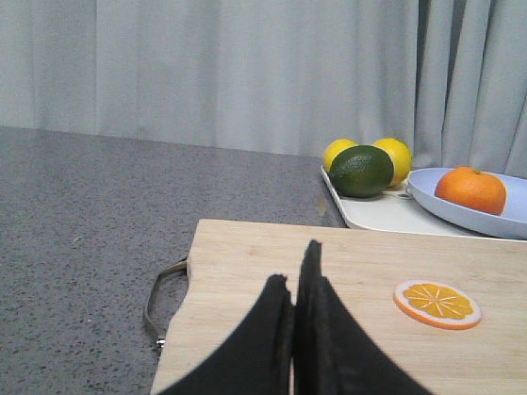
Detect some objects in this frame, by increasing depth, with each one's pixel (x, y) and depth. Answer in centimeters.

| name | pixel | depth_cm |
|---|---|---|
| orange slice | [431, 303] | 31.4 |
| orange fruit | [468, 187] | 50.0 |
| green avocado | [364, 171] | 55.4 |
| yellow lemon | [400, 155] | 62.5 |
| yellow lemon | [337, 146] | 64.0 |

